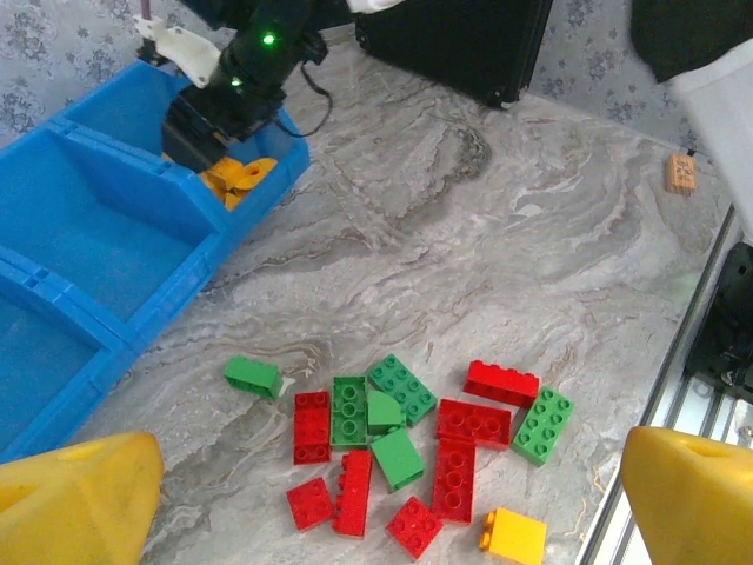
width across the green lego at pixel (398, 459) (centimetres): 3
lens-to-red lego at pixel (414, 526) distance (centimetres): 34
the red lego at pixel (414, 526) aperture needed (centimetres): 3
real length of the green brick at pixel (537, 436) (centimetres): 7
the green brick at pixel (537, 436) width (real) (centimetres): 3
